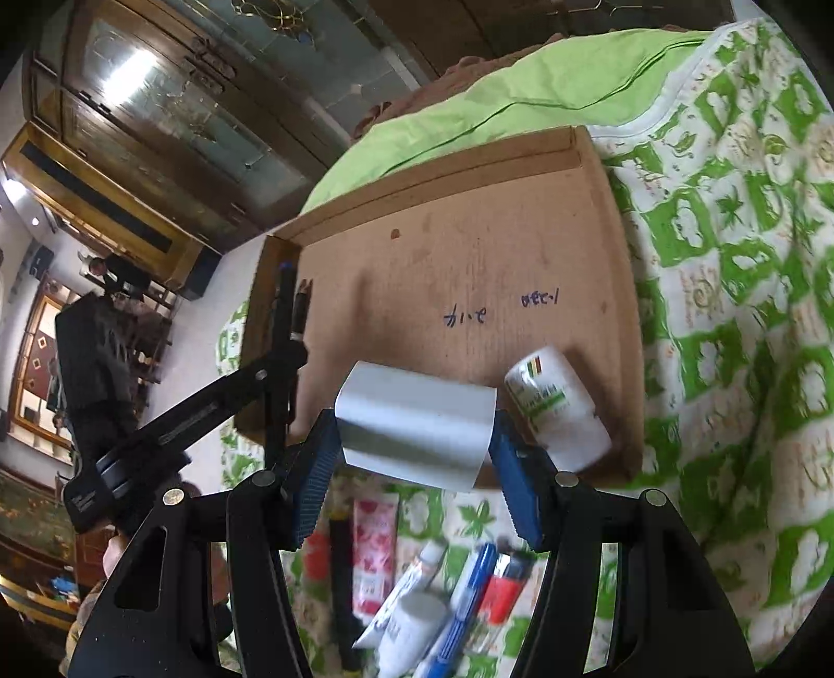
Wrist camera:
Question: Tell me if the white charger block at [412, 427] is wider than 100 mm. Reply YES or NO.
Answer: NO

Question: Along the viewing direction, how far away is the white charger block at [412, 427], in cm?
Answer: 10.9

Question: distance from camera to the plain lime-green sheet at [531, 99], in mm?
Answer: 179

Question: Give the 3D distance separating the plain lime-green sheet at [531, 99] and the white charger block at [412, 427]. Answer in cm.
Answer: 23.8

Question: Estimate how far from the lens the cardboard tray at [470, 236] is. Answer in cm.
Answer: 21.2

